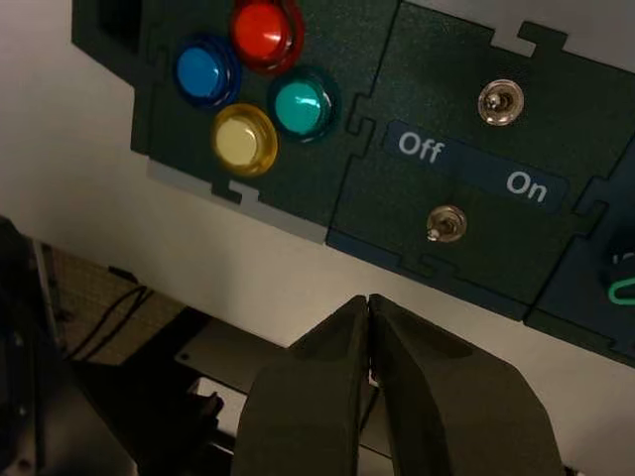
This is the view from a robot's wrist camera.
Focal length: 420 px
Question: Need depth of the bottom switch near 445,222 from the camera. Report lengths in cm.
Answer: about 18.0 cm

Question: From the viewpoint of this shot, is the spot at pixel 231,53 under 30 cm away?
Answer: yes

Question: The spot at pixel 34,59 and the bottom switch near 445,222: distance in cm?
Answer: about 30.8 cm

